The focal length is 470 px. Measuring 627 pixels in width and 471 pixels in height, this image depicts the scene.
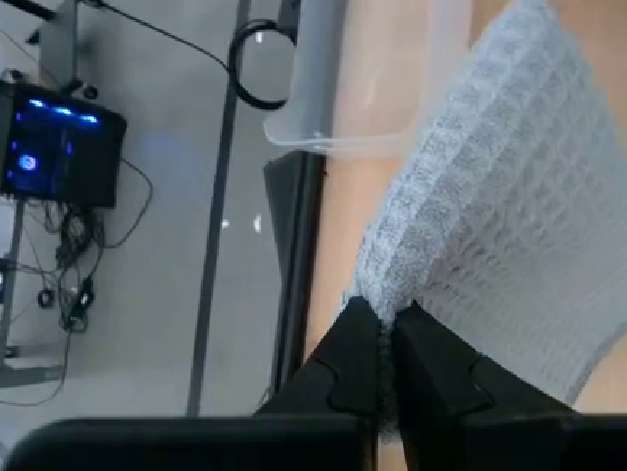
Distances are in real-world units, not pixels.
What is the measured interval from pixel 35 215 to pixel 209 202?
1.45 meters

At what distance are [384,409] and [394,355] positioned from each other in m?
0.01

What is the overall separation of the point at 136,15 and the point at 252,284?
1.60m

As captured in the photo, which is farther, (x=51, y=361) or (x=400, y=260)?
(x=51, y=361)

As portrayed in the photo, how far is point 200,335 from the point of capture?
5.932ft

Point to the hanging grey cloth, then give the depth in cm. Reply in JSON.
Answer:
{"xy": [517, 226], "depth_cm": 12.3}

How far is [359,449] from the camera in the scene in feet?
0.12

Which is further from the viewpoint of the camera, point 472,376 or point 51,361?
point 51,361

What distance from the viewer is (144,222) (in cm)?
212.7

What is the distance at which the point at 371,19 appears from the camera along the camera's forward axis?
0.42 meters

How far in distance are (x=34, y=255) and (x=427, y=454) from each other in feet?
10.20

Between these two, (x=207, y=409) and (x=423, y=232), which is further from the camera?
(x=207, y=409)

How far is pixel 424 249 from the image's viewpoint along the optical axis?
97 millimetres

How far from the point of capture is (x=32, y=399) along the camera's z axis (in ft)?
8.67

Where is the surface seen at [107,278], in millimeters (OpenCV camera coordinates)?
(-979, 207, 2276)

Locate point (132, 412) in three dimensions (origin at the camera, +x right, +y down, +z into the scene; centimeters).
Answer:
(-77.5, 75.9, 204.3)

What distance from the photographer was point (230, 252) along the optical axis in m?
1.74

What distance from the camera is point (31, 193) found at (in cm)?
210.2
